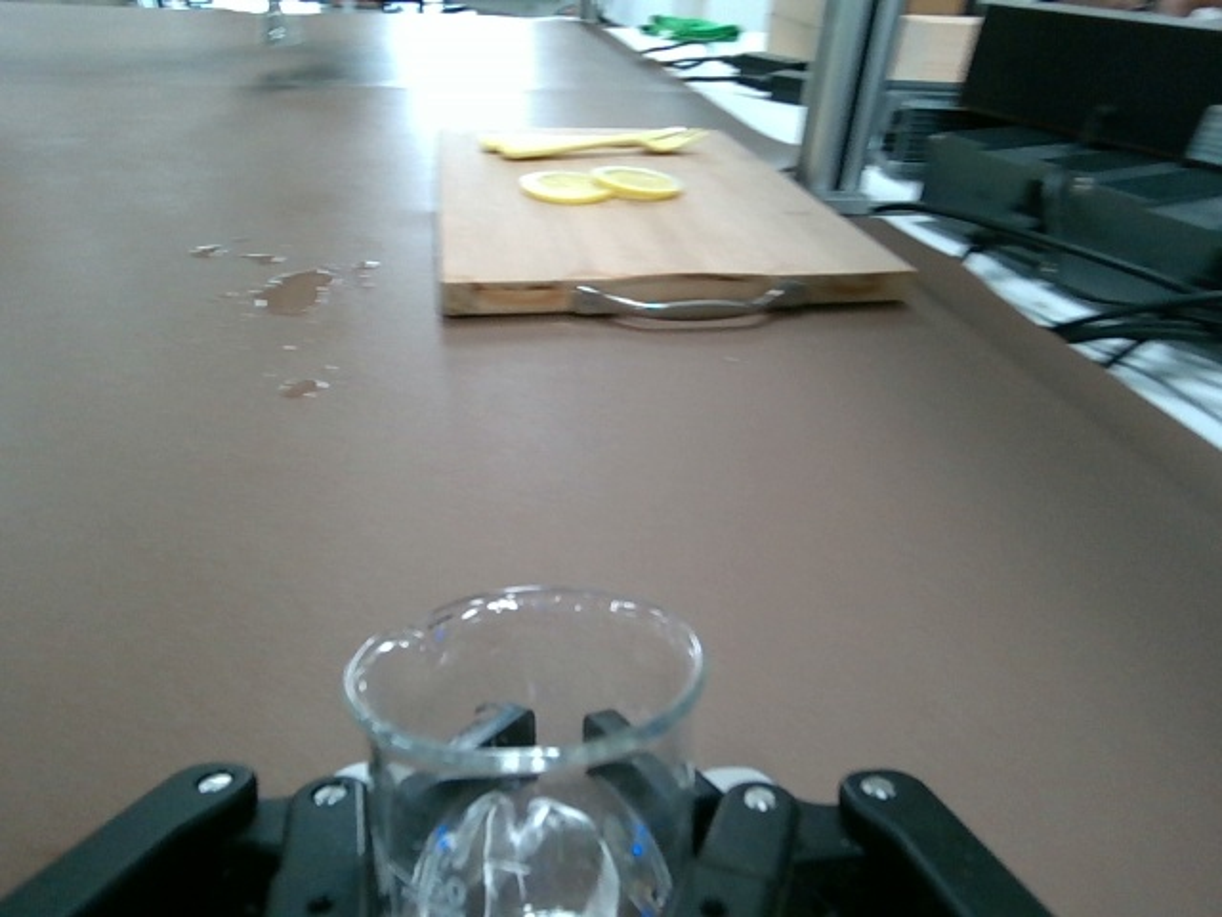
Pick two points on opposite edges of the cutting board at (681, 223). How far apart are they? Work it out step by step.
Physical span: about 23.5 cm
Opposite edges: (440, 223), (848, 223)
Span in pixels = 848 - 440 = 408 px
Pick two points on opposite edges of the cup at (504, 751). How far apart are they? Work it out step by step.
Physical span: about 4.6 cm
Opposite edges: (373, 751), (688, 751)
Span in pixels = 688 - 373 = 315 px
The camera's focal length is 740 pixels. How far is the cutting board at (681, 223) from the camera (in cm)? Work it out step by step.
Depth = focal length * physical span / span in pixels = 740 * 23.5 / 408 = 42.6 cm
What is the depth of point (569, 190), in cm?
45.0
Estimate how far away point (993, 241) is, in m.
0.444
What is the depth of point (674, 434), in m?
0.274
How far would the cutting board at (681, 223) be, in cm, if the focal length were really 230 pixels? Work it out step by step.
Depth = focal length * physical span / span in pixels = 230 * 23.5 / 408 = 13.2 cm
